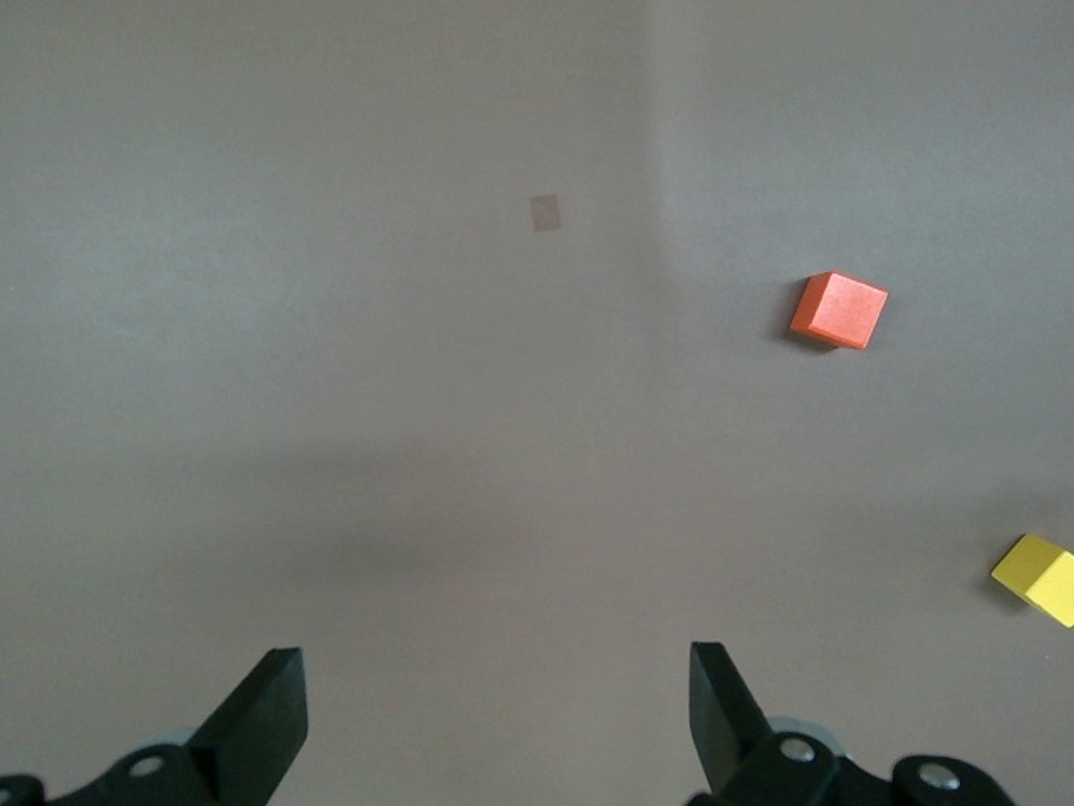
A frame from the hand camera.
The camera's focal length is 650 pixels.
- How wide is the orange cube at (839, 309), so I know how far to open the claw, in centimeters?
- about 6.1 cm
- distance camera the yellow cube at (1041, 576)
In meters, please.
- about 0.540 m
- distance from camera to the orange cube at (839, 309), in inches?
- about 20.3 in
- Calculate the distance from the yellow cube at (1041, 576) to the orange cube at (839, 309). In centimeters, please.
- about 28.6 cm
